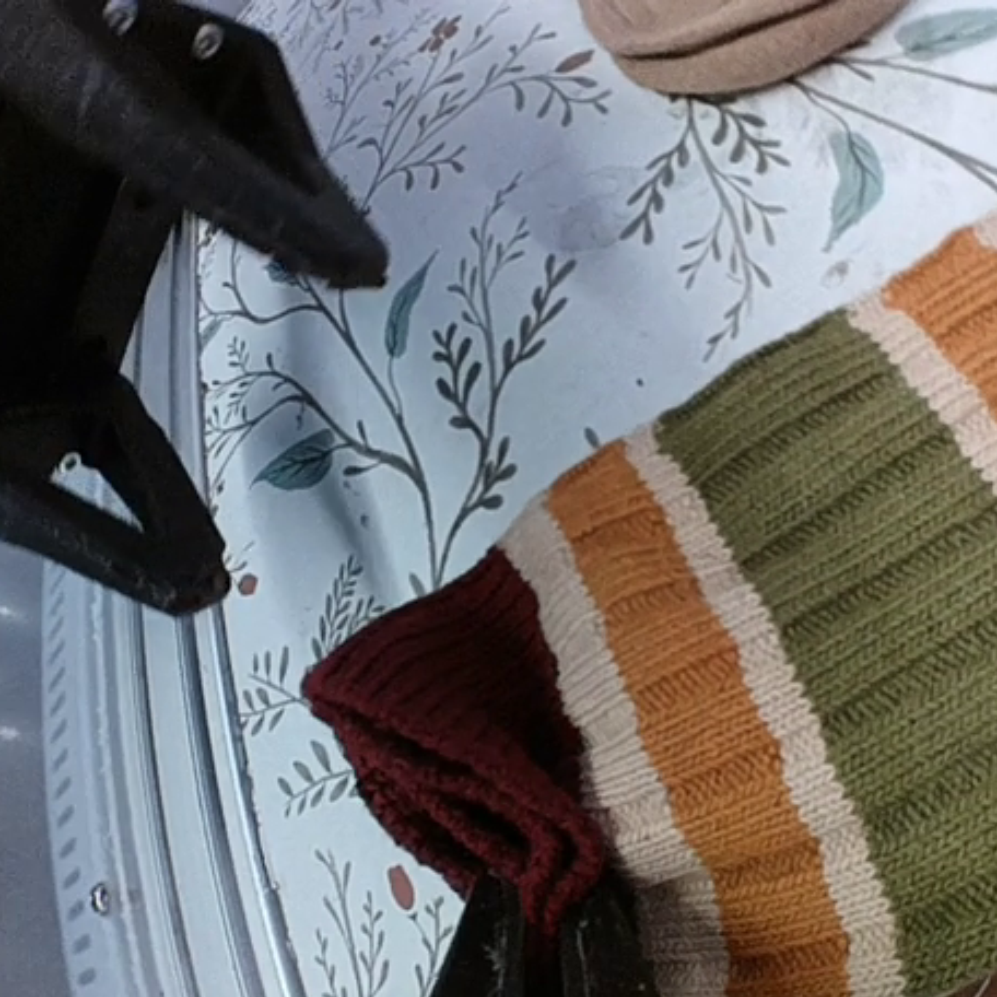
What vertical jog, in the gripper's own frame, puts the fingertips in line with the floral cloth @ (602, 239) (centimeters)?
Looks like 7.8 centimetres up.
Estimate how much forward motion is left before the fingertips draw even with the floral cloth @ (602, 239). (Unit: centimeters)
Around 8.7 centimetres to go.
Is the floral cloth @ (602, 239) leftward or rightward of the gripper?
That's right.
